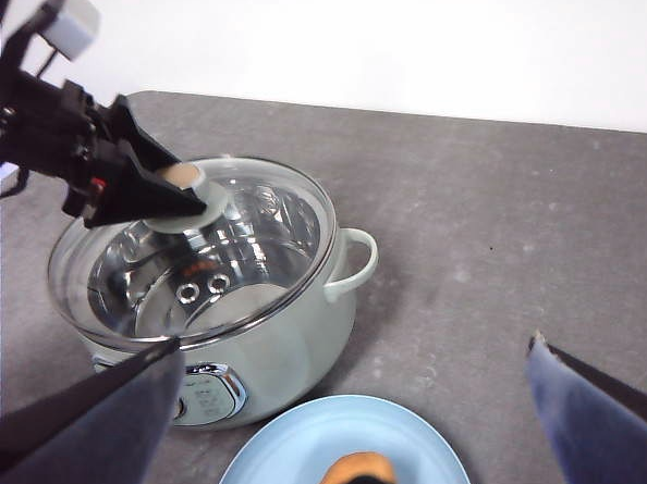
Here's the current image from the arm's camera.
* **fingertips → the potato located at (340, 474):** 24.9 cm
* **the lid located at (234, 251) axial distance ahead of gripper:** 38.1 cm
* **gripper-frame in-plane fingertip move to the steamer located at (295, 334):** left: 4.8 cm, then down: 12.6 cm
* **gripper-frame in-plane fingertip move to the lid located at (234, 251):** left: 13.2 cm, then down: 11.6 cm
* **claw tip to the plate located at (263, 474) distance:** 32.0 cm
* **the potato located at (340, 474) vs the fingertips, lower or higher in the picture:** lower
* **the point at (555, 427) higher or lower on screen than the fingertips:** lower
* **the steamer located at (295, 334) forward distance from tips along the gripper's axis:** 22.2 cm
